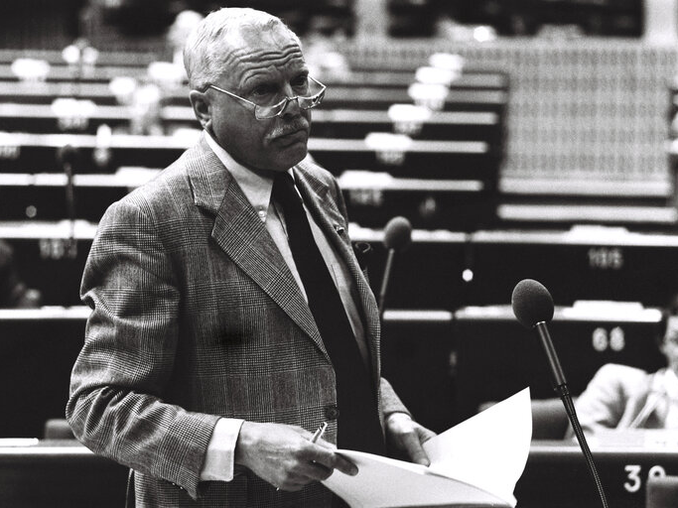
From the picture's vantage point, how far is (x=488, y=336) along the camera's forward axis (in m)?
6.74

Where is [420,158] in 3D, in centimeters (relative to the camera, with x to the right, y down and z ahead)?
(53, -62, 1374)

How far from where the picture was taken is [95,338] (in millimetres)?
2620

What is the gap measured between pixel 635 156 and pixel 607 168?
0.93 feet

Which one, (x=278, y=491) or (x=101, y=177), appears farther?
(x=101, y=177)

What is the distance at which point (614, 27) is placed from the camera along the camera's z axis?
19.0 meters

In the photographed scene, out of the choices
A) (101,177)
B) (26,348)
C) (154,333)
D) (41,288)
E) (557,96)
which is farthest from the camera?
(557,96)

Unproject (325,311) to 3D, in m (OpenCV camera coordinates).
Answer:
(-0.02, 0.08, 2.86)

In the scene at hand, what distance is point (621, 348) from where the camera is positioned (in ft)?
22.8

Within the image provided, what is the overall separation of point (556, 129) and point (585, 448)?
15.6 metres

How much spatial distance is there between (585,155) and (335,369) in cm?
1552

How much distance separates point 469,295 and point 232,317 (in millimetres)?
5936

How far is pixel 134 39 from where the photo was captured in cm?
1990

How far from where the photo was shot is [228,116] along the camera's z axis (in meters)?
2.81

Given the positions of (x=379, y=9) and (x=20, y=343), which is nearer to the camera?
(x=20, y=343)

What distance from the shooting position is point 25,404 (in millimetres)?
6300

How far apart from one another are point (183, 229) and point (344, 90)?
13163 mm

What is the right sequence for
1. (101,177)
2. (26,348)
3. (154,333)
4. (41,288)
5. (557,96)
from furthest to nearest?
(557,96)
(101,177)
(41,288)
(26,348)
(154,333)

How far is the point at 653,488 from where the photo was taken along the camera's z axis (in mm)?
4002

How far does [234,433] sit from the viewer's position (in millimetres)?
2532

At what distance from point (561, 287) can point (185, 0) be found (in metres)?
12.4

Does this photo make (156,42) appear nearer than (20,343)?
No

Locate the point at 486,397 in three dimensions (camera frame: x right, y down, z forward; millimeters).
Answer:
(473, 459, 6768)
